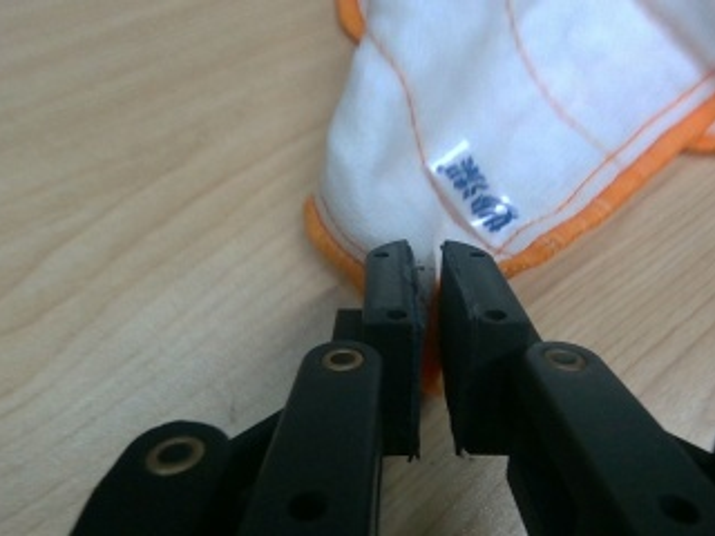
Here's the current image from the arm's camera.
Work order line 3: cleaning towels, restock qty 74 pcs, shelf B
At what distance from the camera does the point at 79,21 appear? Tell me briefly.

17.1 cm from the camera.

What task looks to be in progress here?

The gripper seems to be grasping a cloth by its corner, maybe to lift or fold it.

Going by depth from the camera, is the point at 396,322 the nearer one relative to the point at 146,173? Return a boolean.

true

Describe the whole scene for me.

A black two-finger gripper reaches in from the bottom of the frame over a light wood-grain surface. Its fingertips are at the corner of a white cloth with orange edging and orange stitch lines. The cloth has a small label with dark blue printing near that corner.

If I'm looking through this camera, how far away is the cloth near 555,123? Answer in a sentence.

It's about 13.3 cm away.

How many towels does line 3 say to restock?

Line 3 says to restock 74 pcs.

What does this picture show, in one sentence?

A black gripper with its jaws at the corner of a white, orange-trimmed cloth on a wood-grain surface.

